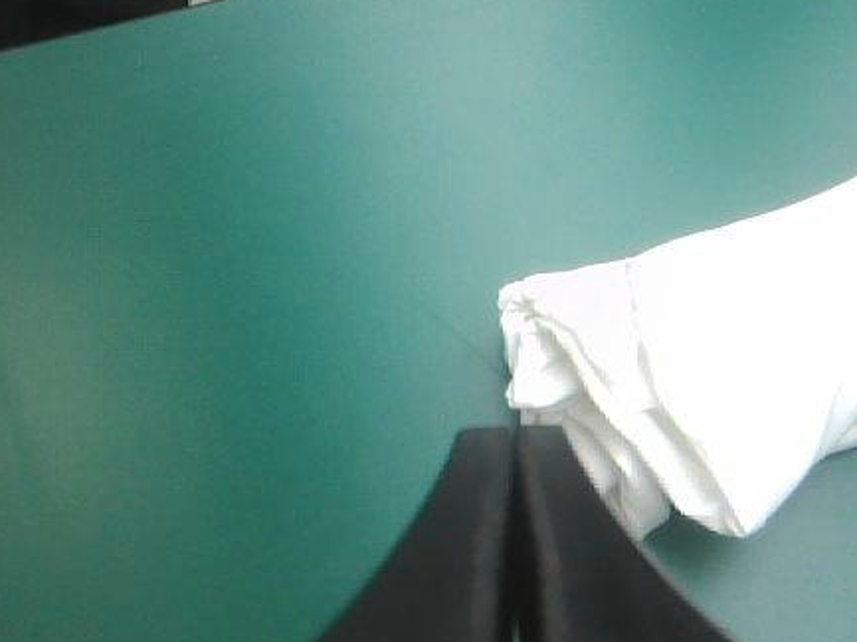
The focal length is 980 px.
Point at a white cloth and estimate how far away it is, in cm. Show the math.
Location: (705, 365)
Edge pixels: (714, 229), (796, 484)
Span in the image = √((796 − 714)² + (484 − 229)²) = 268 px
True span ≈ 12.1 cm
Depth = focal length × true span ÷ span in the image = 980 × 12.1 ÷ 268 = 44.2 cm
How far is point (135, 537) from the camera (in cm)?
45.3
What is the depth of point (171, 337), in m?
0.498
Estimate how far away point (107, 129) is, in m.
0.559
